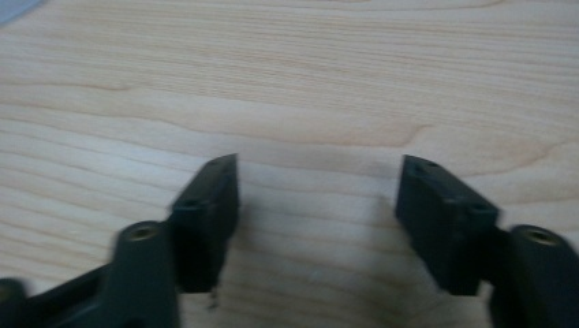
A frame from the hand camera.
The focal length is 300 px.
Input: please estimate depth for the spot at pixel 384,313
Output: The camera's distance to the spot at pixel 384,313 comes out to 9.0 centimeters.
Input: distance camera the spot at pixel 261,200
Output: From the viewpoint of this photo, the spot at pixel 261,200 is 11.0 centimeters away.
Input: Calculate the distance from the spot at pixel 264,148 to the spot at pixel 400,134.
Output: The spot at pixel 400,134 lies at a distance from the spot at pixel 264,148 of about 5.6 centimeters.
